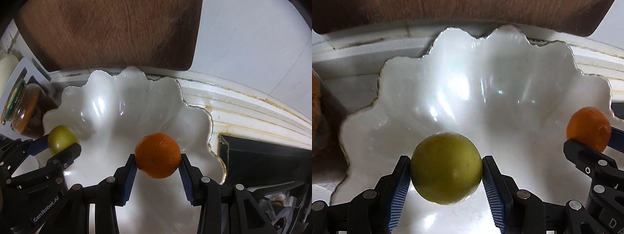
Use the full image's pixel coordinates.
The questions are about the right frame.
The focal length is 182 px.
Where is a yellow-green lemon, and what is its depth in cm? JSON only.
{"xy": [446, 164], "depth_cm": 9.4}
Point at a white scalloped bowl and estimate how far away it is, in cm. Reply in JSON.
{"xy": [477, 90], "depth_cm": 18.7}
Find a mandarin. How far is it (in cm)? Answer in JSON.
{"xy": [588, 127], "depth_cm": 11.0}
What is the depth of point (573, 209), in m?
0.06
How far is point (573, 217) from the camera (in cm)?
5.1
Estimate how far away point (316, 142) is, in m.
0.10
